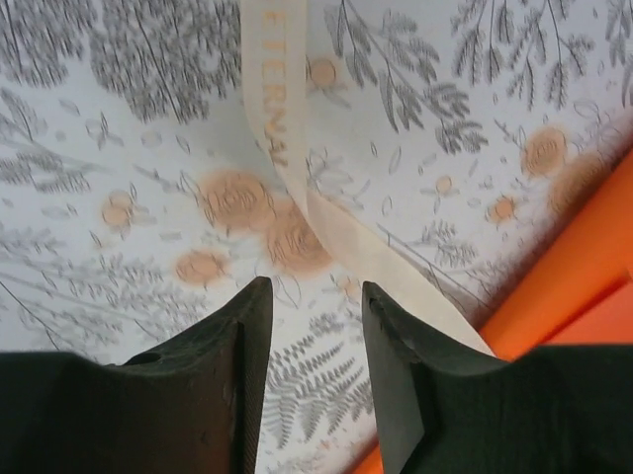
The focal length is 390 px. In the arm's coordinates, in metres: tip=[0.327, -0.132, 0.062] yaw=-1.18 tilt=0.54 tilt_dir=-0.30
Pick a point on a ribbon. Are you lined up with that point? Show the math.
Ribbon: at (287, 128)
Going straight down, the gripper lands at: (280, 232)
Error right in the image ≈ 0.005 m
Error up in the image ≈ 0.051 m
Image right, in the arm's axes = (cos(yaw), sin(yaw)) = (cos(-1.18), sin(-1.18)) = (0.381, -0.925)
Image up, in the arm's axes = (-sin(yaw), cos(yaw)) = (0.925, 0.381)
Move = error right × image right + error up × image up = 0.005 × (0.381, -0.925) + 0.051 × (0.925, 0.381) = (0.049, 0.015) m
Target = tip + move = (0.327, -0.132) + (0.049, 0.015) = (0.376, -0.117) m
Length of the move = √(0.049² + 0.015²) = 0.051 m
Lined up (within 0.02 m)? 0.051 ≥ 0.02, so no
